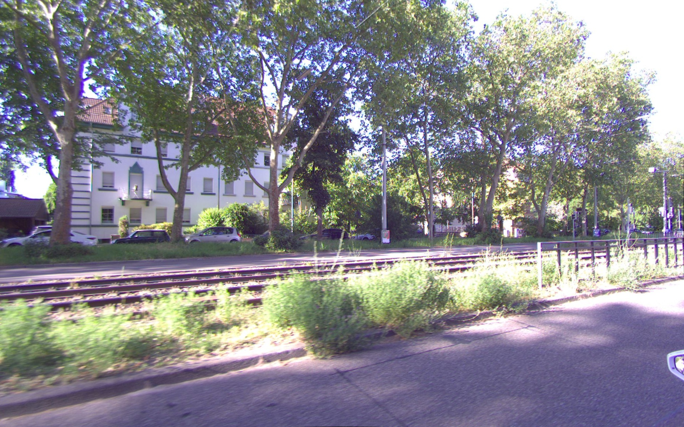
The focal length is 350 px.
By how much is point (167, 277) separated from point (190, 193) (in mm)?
30053

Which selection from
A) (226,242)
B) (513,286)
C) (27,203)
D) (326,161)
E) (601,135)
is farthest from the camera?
(601,135)

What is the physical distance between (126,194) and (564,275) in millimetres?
36340

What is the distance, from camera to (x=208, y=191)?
1510 inches

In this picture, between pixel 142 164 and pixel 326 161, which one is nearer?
pixel 326 161

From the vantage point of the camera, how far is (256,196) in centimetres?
4112

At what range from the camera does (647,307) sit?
5.95 metres

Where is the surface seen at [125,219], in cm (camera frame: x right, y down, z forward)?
(-1978, 32, 3172)

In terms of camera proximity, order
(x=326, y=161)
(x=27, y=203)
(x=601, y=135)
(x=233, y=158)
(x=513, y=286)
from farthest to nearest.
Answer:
(x=601, y=135) > (x=27, y=203) > (x=233, y=158) > (x=326, y=161) > (x=513, y=286)

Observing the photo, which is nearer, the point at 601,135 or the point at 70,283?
the point at 70,283

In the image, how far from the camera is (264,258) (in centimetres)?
1438

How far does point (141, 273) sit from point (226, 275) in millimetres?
2452

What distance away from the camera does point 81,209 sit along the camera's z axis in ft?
106

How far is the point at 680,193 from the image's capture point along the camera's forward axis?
60.3 m

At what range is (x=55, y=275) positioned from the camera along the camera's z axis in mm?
9423

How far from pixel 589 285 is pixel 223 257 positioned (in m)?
13.2

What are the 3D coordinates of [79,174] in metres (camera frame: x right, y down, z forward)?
(-24.47, -3.71, 32.40)

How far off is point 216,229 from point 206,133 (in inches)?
276

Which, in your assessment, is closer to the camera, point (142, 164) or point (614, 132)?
point (142, 164)

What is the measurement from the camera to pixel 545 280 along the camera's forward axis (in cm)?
708

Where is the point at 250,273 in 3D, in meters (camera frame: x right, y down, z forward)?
(-2.62, 1.54, 9.77)

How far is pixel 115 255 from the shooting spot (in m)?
16.0

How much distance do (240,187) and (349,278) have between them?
3322cm
